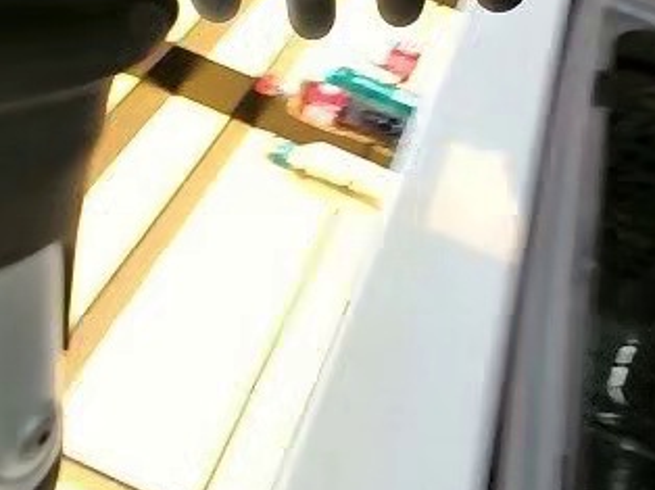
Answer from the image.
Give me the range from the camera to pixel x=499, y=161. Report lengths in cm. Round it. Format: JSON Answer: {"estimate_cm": 19}
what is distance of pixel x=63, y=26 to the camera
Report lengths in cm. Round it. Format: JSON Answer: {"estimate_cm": 6}
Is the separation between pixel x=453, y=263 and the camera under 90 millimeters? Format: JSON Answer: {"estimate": false}
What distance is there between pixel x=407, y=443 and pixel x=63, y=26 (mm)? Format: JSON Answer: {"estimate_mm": 105}
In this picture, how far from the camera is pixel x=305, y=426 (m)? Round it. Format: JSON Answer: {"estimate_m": 0.13}
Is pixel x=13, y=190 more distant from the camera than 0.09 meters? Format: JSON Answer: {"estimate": false}
